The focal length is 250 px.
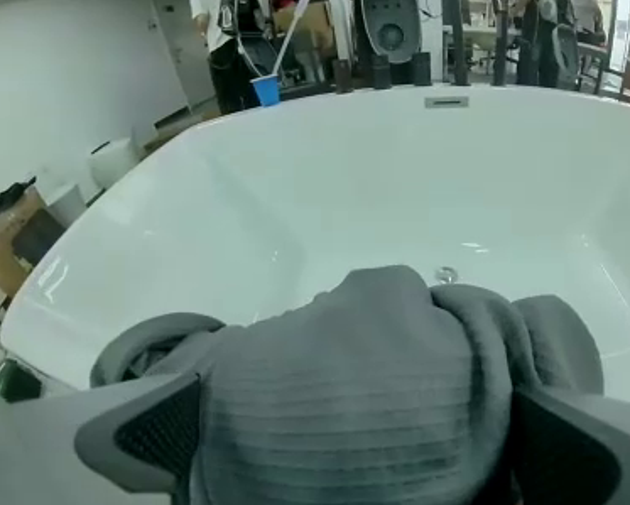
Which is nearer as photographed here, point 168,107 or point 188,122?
point 188,122

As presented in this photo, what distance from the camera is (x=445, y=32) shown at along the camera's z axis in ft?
5.967

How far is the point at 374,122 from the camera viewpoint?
0.594 meters

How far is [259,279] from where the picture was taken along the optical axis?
77.5 cm

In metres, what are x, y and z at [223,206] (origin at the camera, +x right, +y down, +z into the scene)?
(-0.267, -0.132, 0.730)

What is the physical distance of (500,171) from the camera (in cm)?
57.3

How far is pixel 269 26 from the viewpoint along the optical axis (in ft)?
6.767

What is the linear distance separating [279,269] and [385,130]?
50.6 centimetres

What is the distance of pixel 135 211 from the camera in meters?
0.529

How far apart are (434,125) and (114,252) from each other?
0.789 meters

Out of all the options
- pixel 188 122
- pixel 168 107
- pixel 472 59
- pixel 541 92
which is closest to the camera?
pixel 541 92

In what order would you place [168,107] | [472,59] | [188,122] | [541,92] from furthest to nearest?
[168,107], [188,122], [472,59], [541,92]

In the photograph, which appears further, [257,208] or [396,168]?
[257,208]

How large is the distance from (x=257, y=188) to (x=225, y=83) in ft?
4.819

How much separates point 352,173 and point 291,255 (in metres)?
0.324

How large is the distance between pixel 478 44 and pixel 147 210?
2.949 meters

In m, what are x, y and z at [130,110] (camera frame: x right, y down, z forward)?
(-2.468, -1.843, 2.814)

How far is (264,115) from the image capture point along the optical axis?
2.104 feet

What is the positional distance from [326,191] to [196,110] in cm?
399.9

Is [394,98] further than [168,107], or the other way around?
[168,107]

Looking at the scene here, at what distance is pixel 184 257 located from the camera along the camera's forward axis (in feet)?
1.997

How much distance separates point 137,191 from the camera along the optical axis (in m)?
0.542

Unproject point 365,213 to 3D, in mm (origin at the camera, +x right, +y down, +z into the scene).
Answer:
(148, -115, 733)
